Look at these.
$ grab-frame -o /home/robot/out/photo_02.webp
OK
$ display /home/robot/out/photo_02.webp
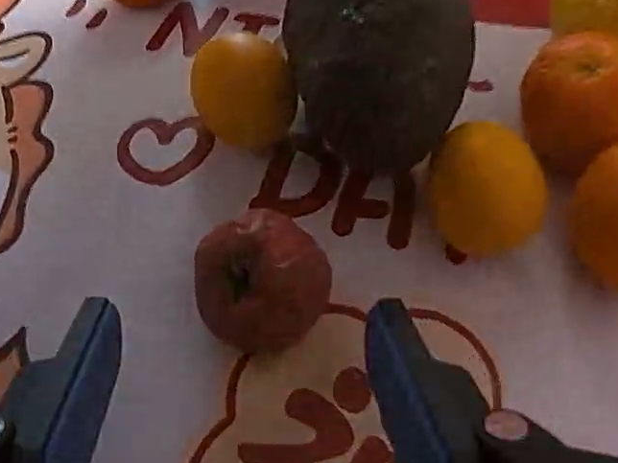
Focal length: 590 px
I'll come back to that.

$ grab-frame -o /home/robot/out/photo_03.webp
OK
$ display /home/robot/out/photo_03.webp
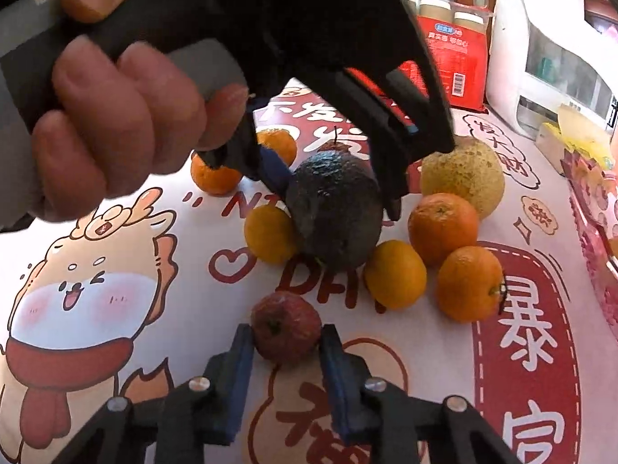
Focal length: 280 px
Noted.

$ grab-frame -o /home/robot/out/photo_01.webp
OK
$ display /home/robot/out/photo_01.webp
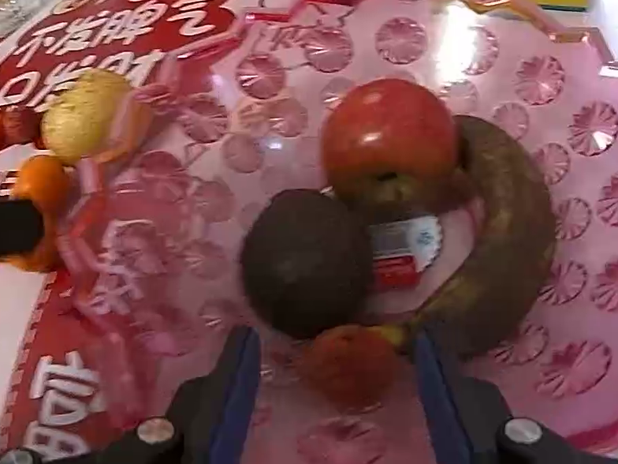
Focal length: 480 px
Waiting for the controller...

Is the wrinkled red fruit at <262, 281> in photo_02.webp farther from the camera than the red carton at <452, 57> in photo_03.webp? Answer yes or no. no
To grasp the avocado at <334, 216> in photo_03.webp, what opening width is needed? 48 mm
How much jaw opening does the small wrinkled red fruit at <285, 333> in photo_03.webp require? 30 mm
